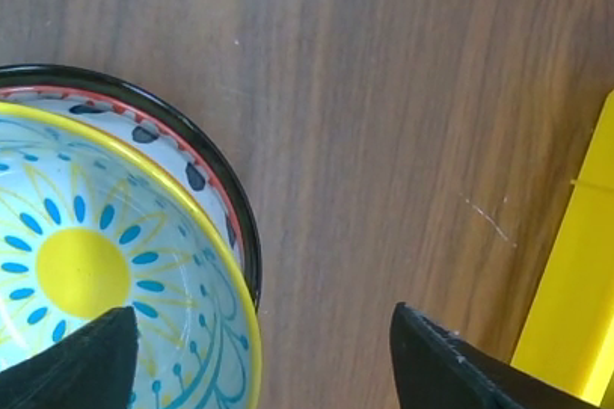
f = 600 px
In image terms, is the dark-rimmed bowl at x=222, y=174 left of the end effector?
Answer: yes
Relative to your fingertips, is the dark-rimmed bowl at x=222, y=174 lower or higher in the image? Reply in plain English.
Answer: The dark-rimmed bowl at x=222, y=174 is higher in the image.
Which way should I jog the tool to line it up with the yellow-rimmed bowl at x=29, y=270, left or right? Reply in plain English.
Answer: From what I can see, left.
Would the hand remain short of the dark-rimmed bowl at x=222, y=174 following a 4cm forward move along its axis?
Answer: yes
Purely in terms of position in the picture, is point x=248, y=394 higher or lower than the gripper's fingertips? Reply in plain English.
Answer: In the picture, point x=248, y=394 appears lower than the gripper's fingertips.
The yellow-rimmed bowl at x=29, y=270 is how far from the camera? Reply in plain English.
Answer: It's about 18.8cm away.
